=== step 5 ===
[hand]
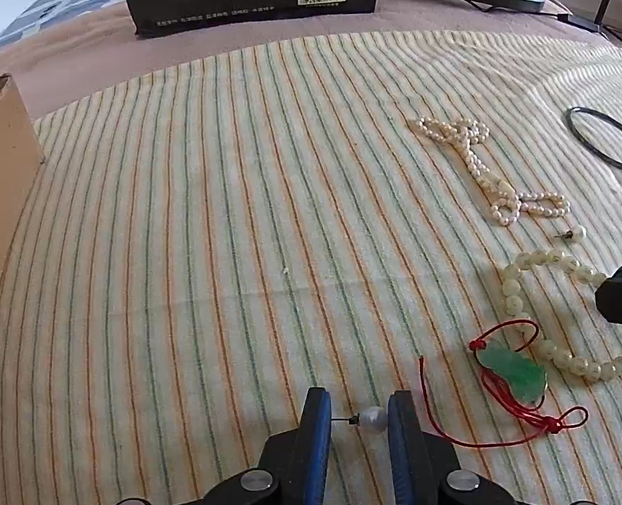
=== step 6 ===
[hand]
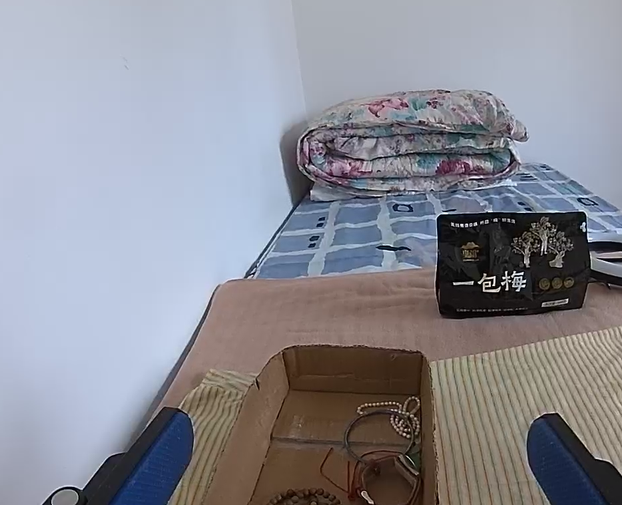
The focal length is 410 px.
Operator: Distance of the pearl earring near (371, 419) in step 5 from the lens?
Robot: 12.1 cm
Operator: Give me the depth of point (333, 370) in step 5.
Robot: 13.8 cm
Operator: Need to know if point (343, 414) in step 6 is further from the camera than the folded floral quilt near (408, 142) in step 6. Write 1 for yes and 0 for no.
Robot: 0
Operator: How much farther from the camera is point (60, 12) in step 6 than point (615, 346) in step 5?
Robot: 21.1 cm
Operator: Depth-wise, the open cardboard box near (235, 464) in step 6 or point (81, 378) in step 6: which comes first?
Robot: The open cardboard box near (235, 464) in step 6
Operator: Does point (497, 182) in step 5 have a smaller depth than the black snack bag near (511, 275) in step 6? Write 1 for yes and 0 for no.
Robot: 1
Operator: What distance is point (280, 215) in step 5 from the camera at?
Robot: 18.1 cm
